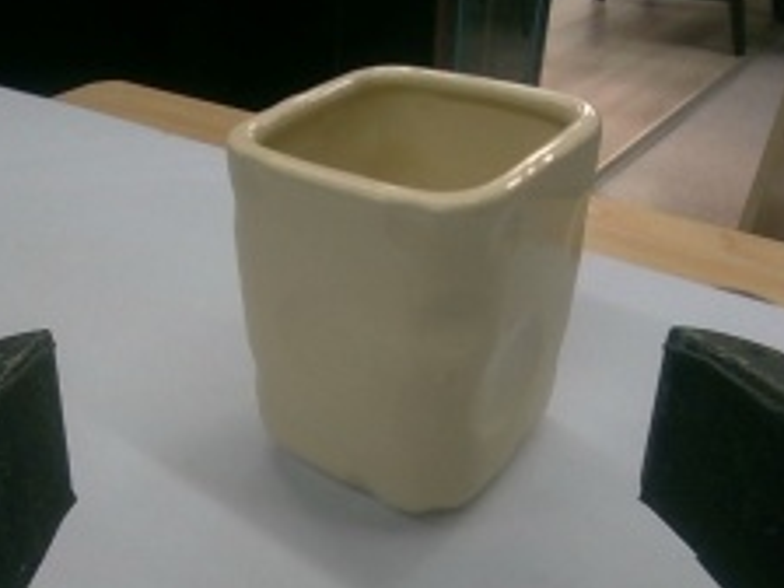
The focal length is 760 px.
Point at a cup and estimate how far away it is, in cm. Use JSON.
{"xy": [362, 225], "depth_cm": 17.6}
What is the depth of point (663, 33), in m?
2.986
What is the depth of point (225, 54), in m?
1.267
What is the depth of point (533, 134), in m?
0.218
